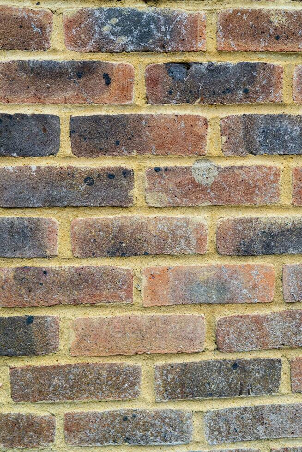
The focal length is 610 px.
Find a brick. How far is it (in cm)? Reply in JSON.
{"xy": [134, 30], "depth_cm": 92.5}
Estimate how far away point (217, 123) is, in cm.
94.0
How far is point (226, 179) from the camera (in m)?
0.94
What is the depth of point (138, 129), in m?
0.93
